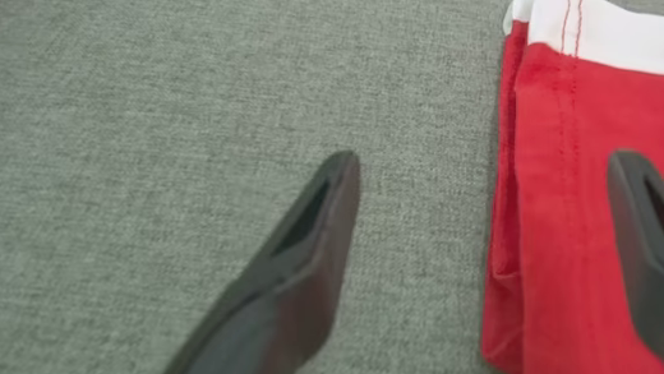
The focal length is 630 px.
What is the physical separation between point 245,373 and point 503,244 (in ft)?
0.296

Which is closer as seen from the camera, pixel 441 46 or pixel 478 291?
pixel 478 291

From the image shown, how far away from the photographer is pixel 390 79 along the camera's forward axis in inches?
7.30

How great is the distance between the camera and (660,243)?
80mm

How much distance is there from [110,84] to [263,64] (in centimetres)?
4.1

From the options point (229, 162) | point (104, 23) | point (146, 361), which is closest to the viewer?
point (146, 361)

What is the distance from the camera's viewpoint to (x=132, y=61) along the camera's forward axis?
0.190m

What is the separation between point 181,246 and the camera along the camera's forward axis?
15.1 cm

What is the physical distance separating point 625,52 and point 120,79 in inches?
6.07

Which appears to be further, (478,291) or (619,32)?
(619,32)

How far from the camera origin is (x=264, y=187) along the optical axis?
0.160 meters

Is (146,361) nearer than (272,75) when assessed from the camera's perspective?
Yes

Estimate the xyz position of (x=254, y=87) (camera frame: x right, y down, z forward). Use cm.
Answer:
(-2.1, -2.8, 18.3)

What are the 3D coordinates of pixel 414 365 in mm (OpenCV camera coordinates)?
(17, 38, 132)

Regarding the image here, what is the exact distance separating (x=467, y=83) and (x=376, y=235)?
62 millimetres

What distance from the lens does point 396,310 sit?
0.140 metres

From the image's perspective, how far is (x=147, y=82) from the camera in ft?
0.604

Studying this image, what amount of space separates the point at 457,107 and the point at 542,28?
4.4 cm

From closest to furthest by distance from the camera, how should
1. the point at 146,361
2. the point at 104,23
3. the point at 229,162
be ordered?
the point at 146,361
the point at 229,162
the point at 104,23

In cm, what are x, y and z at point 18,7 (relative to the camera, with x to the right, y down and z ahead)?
(-9.3, -5.5, 20.7)

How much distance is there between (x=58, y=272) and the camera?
0.485 feet

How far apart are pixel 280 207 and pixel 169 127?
1.55 inches

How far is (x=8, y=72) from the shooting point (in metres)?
0.187
